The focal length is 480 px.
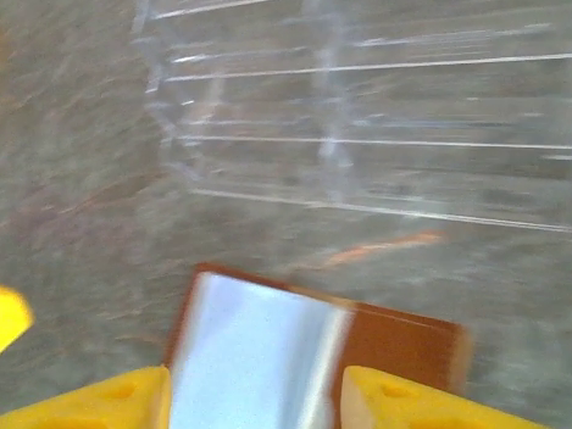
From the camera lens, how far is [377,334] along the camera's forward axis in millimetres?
212

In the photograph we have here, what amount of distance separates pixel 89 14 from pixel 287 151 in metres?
0.259

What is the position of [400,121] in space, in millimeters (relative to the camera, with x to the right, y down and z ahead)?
(57, -46, 241)

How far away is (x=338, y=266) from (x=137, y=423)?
0.171m

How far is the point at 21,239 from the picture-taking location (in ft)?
1.143

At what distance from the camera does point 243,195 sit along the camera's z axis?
27.0cm

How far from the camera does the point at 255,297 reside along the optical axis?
23.7 centimetres

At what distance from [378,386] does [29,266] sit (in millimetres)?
324

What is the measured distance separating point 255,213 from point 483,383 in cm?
13.6

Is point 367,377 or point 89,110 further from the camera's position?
point 89,110

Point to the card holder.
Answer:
(399,367)

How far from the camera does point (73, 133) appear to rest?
0.359 meters

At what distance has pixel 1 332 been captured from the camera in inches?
7.80

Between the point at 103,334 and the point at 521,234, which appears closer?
the point at 521,234

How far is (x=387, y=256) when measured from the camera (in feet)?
0.733

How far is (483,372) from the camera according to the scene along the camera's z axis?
0.632 ft

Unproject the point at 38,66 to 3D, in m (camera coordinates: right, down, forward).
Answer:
(-0.223, -0.134, 0.413)

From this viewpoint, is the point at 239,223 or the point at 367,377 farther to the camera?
the point at 239,223
